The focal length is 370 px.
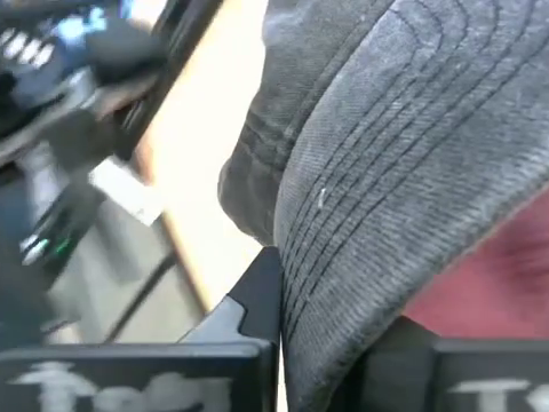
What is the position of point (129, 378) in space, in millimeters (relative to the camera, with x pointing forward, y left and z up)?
(34, 14, -16)

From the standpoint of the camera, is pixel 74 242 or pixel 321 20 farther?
pixel 74 242

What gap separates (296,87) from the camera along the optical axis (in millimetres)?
113

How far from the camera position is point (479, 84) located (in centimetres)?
6.8

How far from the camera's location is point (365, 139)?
80 millimetres

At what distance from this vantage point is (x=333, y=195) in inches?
3.25

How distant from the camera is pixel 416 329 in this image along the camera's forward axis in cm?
6.3

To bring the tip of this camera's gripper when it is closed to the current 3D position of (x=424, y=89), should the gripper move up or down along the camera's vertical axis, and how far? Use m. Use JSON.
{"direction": "up", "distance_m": 0.042}

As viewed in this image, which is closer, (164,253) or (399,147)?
(399,147)

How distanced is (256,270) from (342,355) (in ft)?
0.106

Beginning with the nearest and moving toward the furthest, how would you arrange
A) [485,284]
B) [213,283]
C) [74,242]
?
[485,284]
[213,283]
[74,242]

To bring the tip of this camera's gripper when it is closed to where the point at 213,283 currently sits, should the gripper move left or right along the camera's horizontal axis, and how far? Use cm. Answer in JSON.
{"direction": "left", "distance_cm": 6.0}

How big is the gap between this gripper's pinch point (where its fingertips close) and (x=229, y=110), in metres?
0.276

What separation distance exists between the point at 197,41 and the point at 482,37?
0.394 meters

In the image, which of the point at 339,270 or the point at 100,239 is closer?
the point at 339,270

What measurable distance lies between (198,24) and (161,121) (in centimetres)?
11.5

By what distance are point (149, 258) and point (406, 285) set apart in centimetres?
37.3

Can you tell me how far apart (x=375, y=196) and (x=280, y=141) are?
0.052 metres

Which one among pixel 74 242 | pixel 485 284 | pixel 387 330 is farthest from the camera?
pixel 74 242

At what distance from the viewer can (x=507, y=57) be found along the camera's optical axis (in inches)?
2.60

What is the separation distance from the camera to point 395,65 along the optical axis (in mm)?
82

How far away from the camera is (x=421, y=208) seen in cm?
6.7

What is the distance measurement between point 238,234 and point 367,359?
0.270m

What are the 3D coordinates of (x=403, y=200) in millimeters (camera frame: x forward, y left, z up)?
(70, -24, 1)

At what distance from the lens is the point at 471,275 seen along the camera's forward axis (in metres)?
0.194

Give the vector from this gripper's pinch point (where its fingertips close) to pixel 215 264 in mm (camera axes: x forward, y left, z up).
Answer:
(221, 58, -34)

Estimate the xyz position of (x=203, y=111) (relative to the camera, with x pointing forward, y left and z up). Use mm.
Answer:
(384, 75, 98)
